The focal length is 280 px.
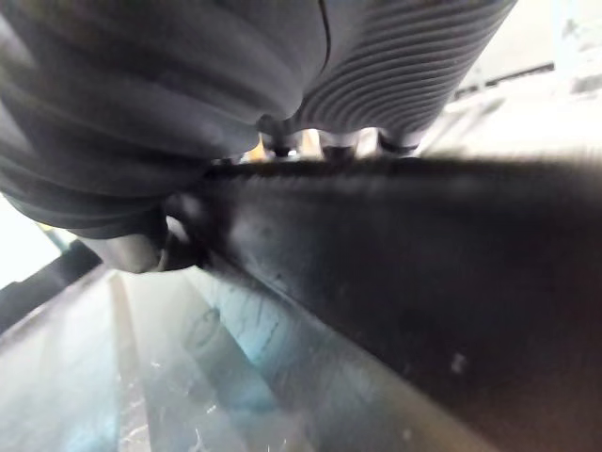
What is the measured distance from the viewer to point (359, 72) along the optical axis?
6.7 cm

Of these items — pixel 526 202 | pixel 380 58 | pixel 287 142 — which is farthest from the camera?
pixel 287 142

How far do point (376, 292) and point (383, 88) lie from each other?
0.05 m

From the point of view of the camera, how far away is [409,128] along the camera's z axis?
9.5cm

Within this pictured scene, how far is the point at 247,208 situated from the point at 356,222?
0.118 feet

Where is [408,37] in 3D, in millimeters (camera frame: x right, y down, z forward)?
(23, -40, 57)

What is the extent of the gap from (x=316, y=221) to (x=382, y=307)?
2.5 centimetres

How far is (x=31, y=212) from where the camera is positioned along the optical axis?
0.06 metres

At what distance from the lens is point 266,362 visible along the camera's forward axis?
101 millimetres

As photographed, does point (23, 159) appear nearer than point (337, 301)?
Yes

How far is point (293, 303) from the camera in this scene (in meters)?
0.09

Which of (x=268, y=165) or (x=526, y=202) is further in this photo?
(x=268, y=165)

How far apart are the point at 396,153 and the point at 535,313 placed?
3.21 inches

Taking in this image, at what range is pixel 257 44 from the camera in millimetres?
48

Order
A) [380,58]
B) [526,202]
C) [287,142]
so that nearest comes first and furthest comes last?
[526,202], [380,58], [287,142]

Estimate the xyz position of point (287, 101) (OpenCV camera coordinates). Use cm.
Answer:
(-0.1, -3.2, 6.6)

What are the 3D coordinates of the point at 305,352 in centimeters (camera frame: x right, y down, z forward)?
(0.4, 3.5, 8.8)

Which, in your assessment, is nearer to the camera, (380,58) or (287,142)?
(380,58)

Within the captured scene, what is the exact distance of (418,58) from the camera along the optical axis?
0.208 feet

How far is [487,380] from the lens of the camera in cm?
5.0

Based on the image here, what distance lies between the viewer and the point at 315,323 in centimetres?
8.6

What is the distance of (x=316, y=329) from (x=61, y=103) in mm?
77
